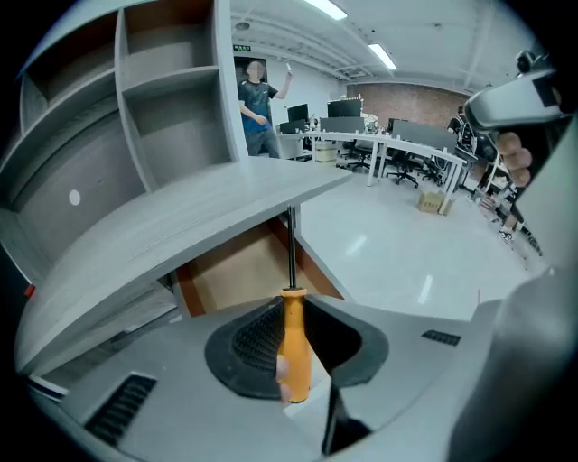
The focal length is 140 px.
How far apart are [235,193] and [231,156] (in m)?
0.301

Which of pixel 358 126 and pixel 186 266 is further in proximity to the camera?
pixel 358 126

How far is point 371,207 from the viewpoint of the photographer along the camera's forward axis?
1.519m

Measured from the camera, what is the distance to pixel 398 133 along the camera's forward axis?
125.6cm

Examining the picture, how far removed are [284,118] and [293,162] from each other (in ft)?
12.271

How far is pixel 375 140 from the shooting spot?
4.994 feet

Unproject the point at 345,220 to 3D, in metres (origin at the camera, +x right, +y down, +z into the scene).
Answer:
(0.565, -0.094, 1.360)

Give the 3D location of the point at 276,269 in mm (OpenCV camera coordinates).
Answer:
(-24, 68, 225)

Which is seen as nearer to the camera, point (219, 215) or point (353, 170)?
point (219, 215)

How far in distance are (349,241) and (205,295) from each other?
1.148m

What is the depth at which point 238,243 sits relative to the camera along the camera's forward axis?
24.0 cm

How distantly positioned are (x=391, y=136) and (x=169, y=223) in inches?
89.67

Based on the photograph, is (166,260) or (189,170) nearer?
(166,260)

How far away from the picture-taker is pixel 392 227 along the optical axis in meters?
1.207

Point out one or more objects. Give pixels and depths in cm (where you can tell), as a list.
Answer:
- orange-handled screwdriver (293, 347): 10.3 cm
- open wooden drawer (230, 275): 20.5 cm
- person (259, 102)
- grey wood-grain desk (200, 212): 12.7 cm

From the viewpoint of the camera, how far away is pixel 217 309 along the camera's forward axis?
17.3 centimetres

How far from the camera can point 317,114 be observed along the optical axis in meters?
3.172

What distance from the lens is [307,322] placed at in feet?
0.329
